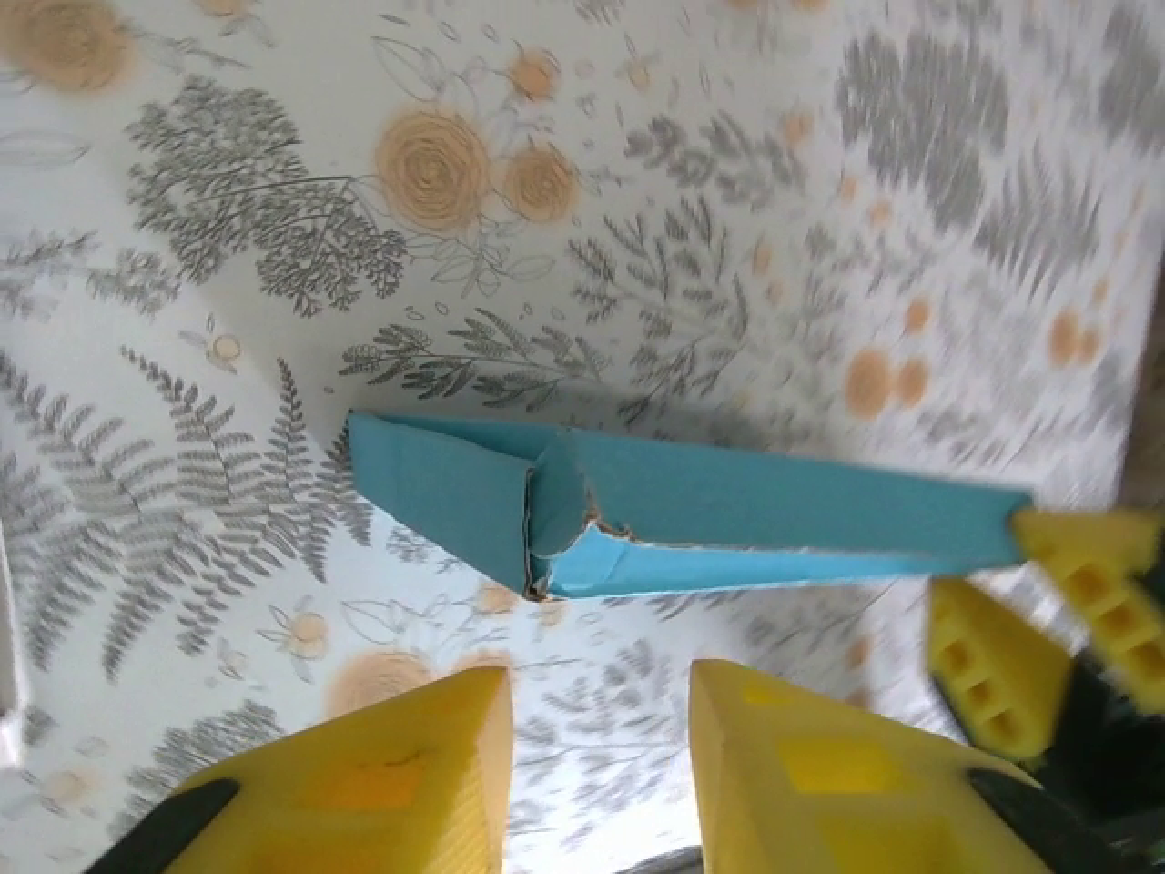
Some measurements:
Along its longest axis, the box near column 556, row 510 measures twenty centimetres.
